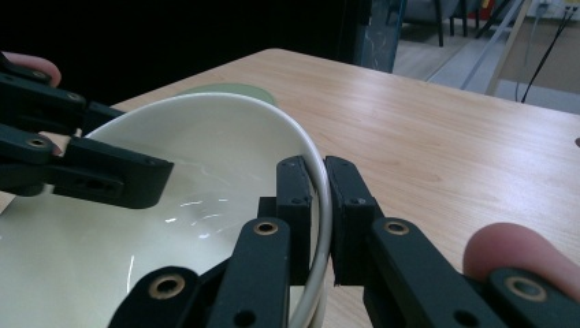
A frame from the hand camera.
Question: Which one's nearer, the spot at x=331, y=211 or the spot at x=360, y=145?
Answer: The spot at x=331, y=211.

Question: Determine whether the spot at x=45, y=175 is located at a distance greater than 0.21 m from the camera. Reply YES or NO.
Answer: NO.

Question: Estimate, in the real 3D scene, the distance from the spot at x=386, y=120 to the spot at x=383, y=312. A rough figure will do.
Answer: Approximately 0.34 m.

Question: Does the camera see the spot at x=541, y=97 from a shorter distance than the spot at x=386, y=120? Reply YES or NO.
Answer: NO.

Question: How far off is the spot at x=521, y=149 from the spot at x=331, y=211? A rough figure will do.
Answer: Approximately 0.35 m.

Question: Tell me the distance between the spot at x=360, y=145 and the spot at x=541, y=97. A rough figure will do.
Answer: Approximately 1.61 m.

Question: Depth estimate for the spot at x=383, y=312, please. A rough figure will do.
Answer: Approximately 0.06 m.

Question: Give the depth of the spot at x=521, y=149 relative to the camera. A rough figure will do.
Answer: Approximately 0.33 m.

